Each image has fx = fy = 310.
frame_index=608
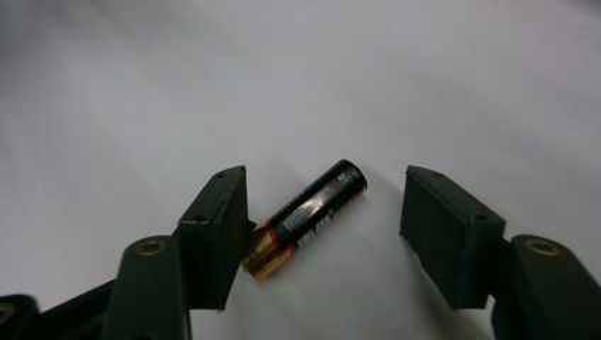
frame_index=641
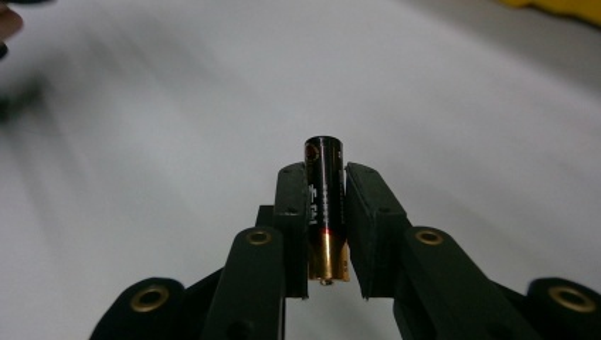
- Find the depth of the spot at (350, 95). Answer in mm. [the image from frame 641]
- 186 mm
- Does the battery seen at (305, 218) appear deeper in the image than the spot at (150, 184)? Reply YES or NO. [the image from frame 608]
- NO
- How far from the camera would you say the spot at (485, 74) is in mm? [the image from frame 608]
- 131 mm
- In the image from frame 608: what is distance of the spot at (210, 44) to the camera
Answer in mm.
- 158 mm
